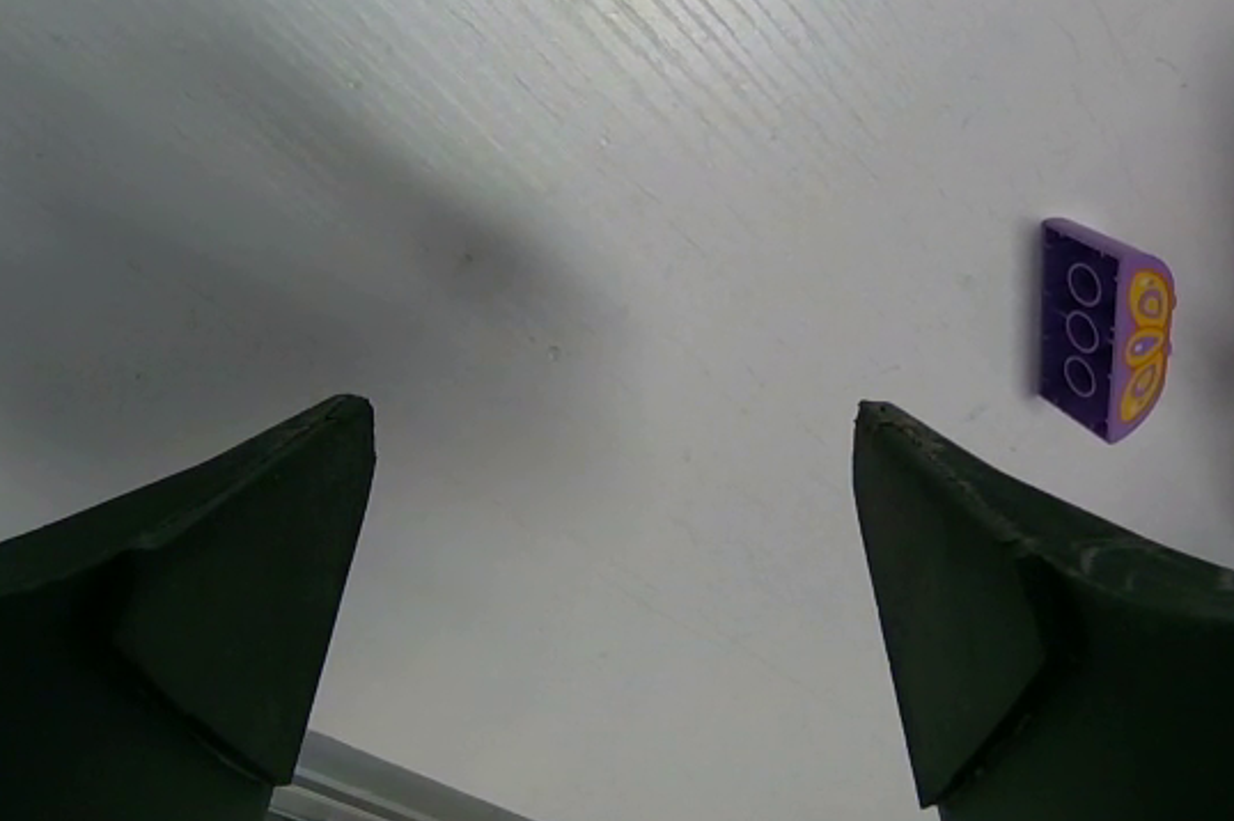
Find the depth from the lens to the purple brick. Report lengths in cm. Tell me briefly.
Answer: Somewhere near 25 centimeters.
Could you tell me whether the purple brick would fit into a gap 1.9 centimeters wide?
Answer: nope
